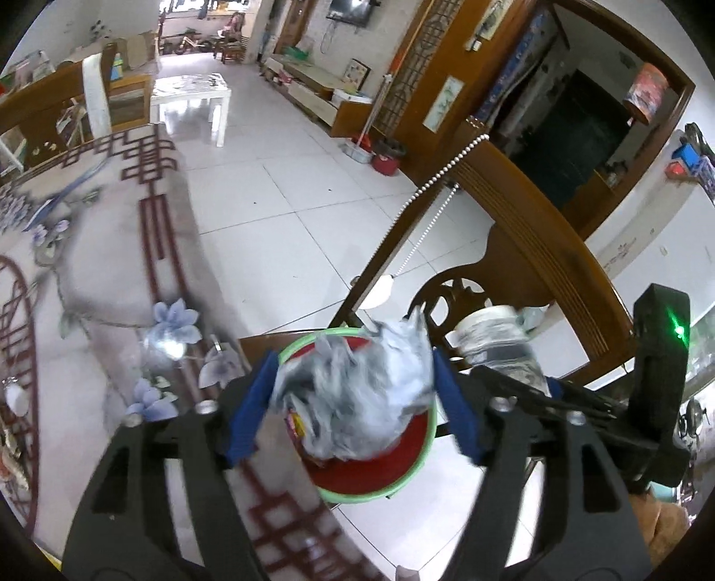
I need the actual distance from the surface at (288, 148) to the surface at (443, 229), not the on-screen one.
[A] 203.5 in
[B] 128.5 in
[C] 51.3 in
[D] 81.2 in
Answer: C
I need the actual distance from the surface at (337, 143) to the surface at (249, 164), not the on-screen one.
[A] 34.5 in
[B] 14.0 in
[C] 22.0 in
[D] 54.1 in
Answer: A
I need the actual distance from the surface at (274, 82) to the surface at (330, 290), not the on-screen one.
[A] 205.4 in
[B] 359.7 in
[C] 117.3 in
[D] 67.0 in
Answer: C
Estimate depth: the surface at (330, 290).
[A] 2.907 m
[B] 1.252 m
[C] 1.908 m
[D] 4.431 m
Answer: B
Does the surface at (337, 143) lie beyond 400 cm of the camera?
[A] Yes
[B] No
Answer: B
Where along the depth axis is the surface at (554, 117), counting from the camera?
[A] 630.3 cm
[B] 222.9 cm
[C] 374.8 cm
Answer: B
